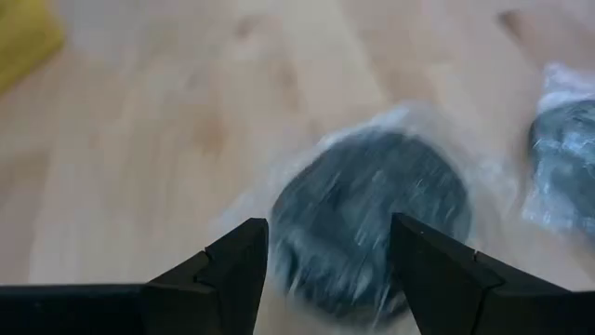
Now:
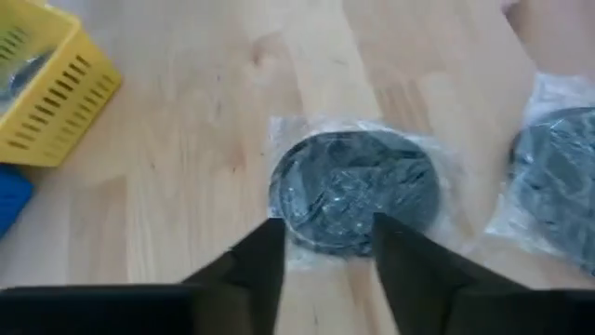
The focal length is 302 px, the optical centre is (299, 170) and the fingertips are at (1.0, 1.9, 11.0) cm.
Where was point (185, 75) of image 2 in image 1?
[152, 45]
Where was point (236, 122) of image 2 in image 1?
[213, 97]
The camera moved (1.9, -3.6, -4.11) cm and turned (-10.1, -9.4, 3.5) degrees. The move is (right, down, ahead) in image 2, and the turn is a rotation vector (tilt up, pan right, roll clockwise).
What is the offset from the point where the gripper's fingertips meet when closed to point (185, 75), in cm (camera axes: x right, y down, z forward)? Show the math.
Same point in image 1: (152, 45)
Lens distortion: small
With the camera's turn undone = (152, 45) rotated by (10.1, 9.4, -3.5) degrees = (190, -3)
Parallax in y = -3 - 75 = -78 px
Pixels from centre = -3 - 170 = -173 px
Depth = (focal length * move down - pixels from centre * move ahead) / parallax = (302 * (-3.6) - (-173) * (-4.11)) / (-78) = (-1087.2 - 711.03) / (-78) = -1798.23 / (-78) = 23.1 cm
Right of the camera = (x - centre x) * depth / focal length = (185 - 299) * 23.1 / 302 = -8.7 cm
Down from the camera = (y - centre y) * depth / focal length = (75 - 170) * 23.1 / 302 = -7.3 cm
From the fingertips = (right, down, depth) - fingertips = (-8.7, -7.3, 23.1) - (1.0, 1.9, 11.0) = (-9.7, -9.2, 12.1) cm
Would the fingertips close on that exact spot? no
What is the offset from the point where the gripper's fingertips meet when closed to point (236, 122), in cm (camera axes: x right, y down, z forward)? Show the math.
Same point in image 1: (213, 97)
Lens distortion: small
With the camera's turn undone = (213, 97) rotated by (10.1, 9.4, -3.5) degrees = (255, 45)
Parallax in y = 45 - 122 = -77 px
Pixels from centre = 45 - 170 = -125 px
Depth = (focal length * move down - pixels from centre * move ahead) / parallax = (302 * (-3.6) - (-125) * (-4.11)) / (-77) = (-1087.2 - 513.75) / (-77) = -1600.95 / (-77) = 20.8 cm
Right of the camera = (x - centre x) * depth / focal length = (236 - 299) * 20.8 / 302 = -4.3 cm
Down from the camera = (y - centre y) * depth / focal length = (122 - 170) * 20.8 / 302 = -3.3 cm
From the fingertips = (right, down, depth) - fingertips = (-4.3, -3.3, 20.8) - (1.0, 1.9, 11.0) = (-5.3, -5.2, 9.8) cm
Would the fingertips close on that exact spot? no
